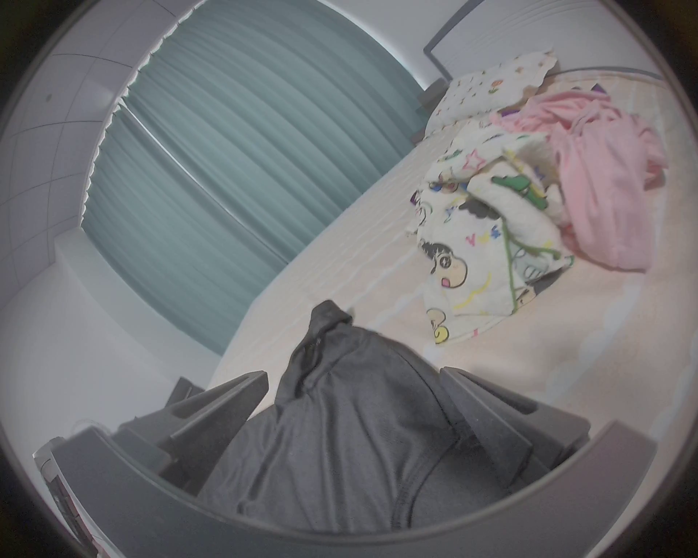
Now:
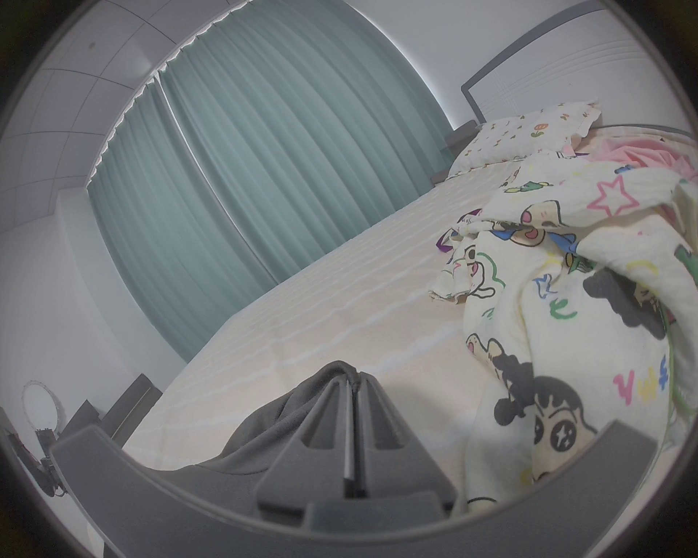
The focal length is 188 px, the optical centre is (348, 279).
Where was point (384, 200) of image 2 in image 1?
[370, 168]
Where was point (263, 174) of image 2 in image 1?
[253, 167]
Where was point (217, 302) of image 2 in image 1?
[236, 294]
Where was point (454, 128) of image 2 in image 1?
[424, 88]
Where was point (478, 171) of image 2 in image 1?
[448, 129]
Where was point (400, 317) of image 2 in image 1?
[389, 251]
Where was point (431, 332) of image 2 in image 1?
[406, 253]
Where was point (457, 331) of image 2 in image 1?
[419, 248]
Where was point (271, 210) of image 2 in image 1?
[268, 198]
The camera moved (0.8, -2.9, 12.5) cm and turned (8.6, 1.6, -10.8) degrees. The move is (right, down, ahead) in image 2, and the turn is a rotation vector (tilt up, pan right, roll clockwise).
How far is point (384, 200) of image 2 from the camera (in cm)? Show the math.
Same point in image 1: (370, 168)
Lens distortion: too large to triangulate
Depth ≈ 121.2 cm
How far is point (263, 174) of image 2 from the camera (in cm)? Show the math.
Same point in image 1: (253, 167)
Lens distortion: too large to triangulate
Depth ≈ 111.0 cm
